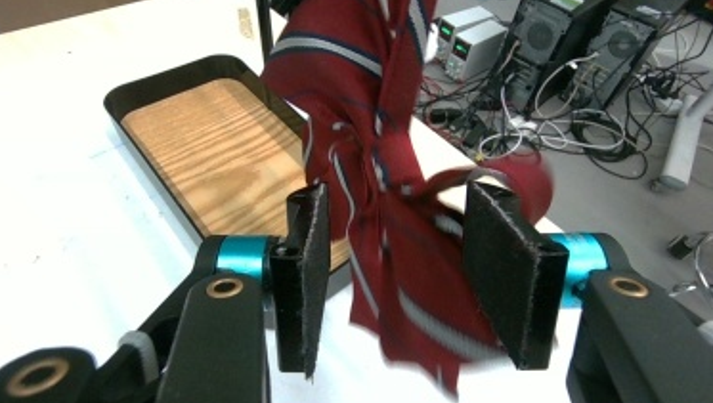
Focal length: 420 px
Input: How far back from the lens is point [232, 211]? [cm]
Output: 24.9
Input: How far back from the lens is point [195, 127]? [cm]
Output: 29.1
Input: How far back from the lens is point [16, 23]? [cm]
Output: 140.0
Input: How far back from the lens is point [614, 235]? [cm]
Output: 115.5
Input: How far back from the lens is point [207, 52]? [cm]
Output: 36.7
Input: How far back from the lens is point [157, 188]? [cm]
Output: 26.5
